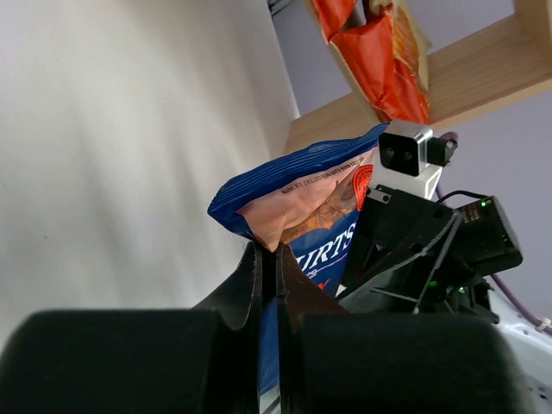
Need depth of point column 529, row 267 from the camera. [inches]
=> Approximately 25.5 in
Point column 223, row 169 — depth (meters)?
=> Approximately 0.501 m
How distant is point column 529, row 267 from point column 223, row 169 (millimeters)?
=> Approximately 614 mm
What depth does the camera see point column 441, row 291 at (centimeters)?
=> Approximately 34.0 cm
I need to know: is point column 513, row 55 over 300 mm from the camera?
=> Yes
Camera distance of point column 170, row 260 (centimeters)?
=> Approximately 38.1 cm
